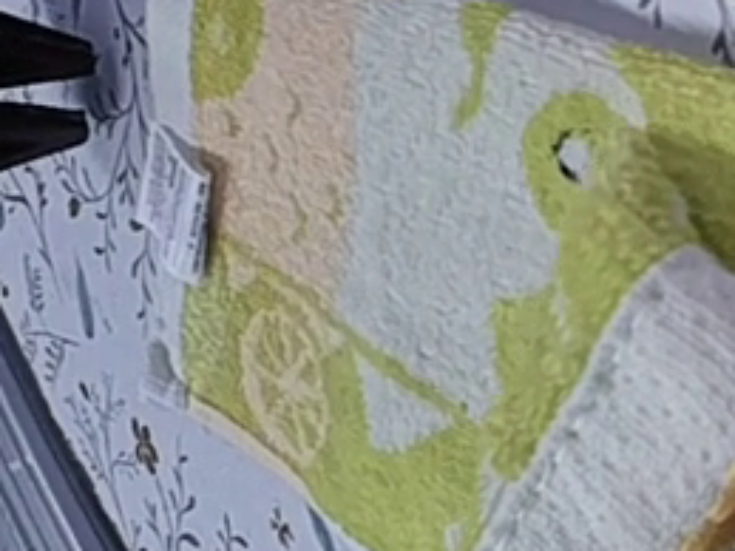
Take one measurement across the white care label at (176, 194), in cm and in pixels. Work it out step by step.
Physical span ~ 3.5 cm
Opposite edges: (173, 276), (179, 142)
Span in pixels = sqrt((179 - 173)**2 + (276 - 142)**2) = 134 px
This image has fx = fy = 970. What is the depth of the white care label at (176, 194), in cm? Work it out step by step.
Depth = focal length * physical span / span in pixels = 970 * 3.5 / 134 = 25.3 cm
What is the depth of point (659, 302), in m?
0.078
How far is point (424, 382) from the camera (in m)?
0.187
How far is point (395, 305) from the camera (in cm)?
19.0
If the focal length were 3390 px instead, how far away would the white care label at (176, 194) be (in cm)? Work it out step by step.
Depth = focal length * physical span / span in pixels = 3390 * 3.5 / 134 = 88.5 cm
